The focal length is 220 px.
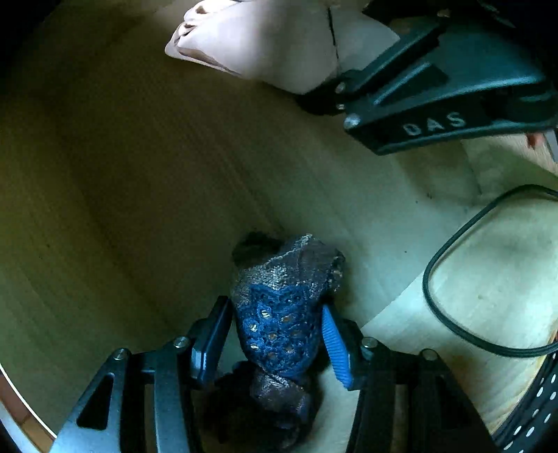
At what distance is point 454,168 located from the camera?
13.6 cm

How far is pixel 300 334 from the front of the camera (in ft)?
0.326

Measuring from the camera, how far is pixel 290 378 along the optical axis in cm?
10.0

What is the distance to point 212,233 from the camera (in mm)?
132

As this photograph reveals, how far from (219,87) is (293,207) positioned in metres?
0.099

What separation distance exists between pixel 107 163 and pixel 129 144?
0.024 meters

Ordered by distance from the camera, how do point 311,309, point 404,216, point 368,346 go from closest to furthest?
point 368,346
point 311,309
point 404,216

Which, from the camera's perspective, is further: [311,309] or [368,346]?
[311,309]

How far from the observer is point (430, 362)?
0.057m

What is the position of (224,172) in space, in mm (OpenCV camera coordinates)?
(-32, -41, 127)

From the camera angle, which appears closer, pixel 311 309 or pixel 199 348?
pixel 199 348

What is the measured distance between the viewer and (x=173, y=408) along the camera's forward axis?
1.71 inches

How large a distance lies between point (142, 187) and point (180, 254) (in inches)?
2.11

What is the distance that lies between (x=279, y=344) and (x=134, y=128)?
0.169 m

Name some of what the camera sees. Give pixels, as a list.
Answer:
- black cable [427,281]
- dark blue lace underwear [279,321]

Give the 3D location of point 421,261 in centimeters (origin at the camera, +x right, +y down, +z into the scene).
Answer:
(11.9, 1.9, 14.7)

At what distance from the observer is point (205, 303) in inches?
5.39

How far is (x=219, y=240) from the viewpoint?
0.435 feet
